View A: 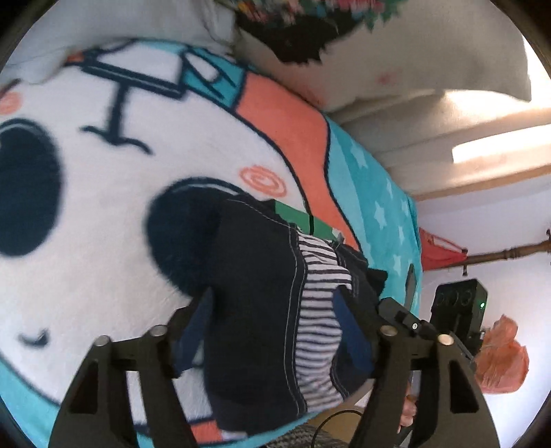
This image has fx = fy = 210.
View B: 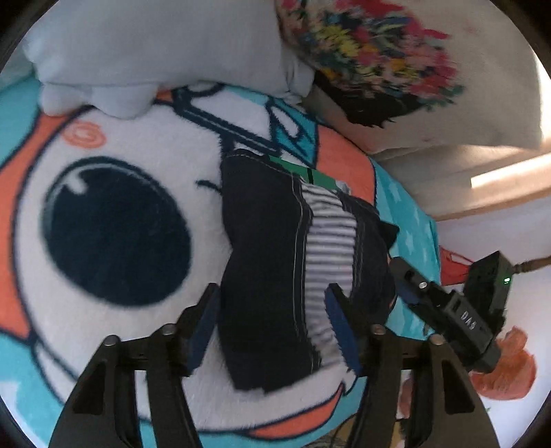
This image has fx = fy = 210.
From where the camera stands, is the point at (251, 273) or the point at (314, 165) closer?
The point at (251, 273).
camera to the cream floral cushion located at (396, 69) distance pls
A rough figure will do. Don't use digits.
One hundred five millimetres.
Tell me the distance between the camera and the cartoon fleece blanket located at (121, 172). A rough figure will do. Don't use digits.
One hundred four millimetres.
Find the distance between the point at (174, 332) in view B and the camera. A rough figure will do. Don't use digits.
Seventy-two millimetres.
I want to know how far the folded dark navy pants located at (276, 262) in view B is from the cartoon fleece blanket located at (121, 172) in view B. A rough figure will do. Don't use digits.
One hundred thirteen millimetres.
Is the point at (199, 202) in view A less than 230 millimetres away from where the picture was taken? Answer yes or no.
Yes.
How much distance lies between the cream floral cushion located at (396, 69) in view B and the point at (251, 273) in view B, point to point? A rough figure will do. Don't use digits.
One hundred eighty-two millimetres.
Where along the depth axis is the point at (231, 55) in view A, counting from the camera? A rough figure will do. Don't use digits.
One hundred sixty-four millimetres.
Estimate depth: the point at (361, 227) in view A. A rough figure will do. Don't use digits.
Two hundred eighty-three millimetres.
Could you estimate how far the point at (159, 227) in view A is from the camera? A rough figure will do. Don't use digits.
One hundred fifteen millimetres.
